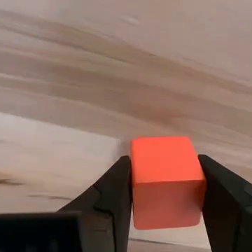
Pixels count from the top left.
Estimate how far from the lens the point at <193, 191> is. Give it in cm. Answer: 8.4 centimetres.
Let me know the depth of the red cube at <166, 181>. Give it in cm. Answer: 8.2 centimetres.
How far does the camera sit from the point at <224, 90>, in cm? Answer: 11.8 centimetres.
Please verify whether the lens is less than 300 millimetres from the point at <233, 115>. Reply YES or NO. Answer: YES.
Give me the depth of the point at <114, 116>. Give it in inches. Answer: 5.0 inches.
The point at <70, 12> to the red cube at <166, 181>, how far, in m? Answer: 0.083 metres.
